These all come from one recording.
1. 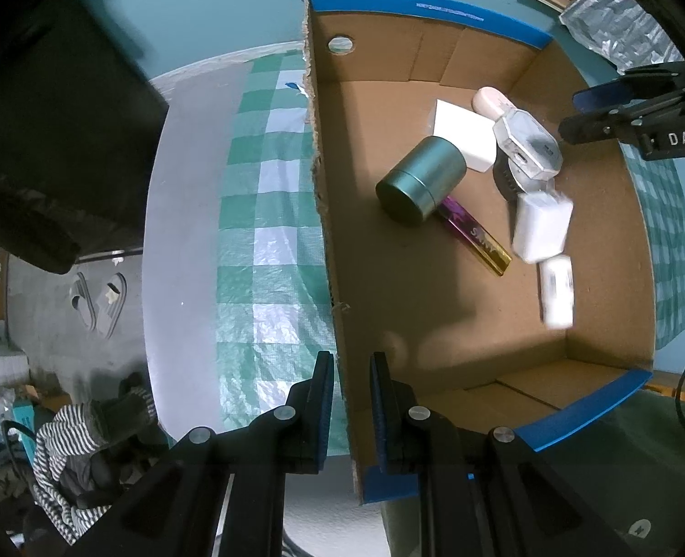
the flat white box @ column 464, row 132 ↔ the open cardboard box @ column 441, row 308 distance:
5.8 inches
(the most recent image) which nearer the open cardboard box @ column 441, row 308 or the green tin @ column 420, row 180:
the green tin
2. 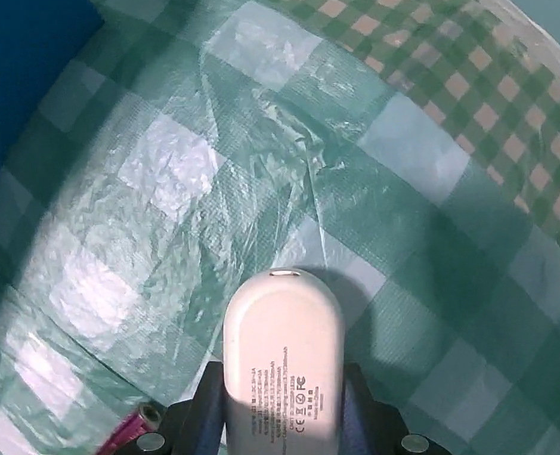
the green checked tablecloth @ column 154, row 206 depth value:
5.1 inches
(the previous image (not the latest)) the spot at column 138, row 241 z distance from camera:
28.2 inches
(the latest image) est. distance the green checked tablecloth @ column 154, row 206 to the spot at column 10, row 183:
3.2 inches
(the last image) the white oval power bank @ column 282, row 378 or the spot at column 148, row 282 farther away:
the spot at column 148, row 282
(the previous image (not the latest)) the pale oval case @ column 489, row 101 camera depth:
7.9 inches
